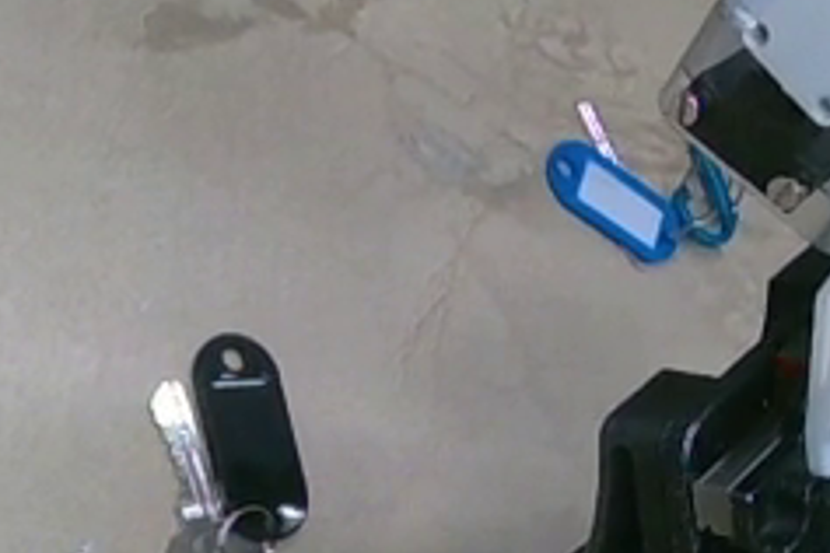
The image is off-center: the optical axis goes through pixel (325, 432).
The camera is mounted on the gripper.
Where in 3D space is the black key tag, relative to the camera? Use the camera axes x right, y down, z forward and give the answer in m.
-0.021, -0.013, 0.311
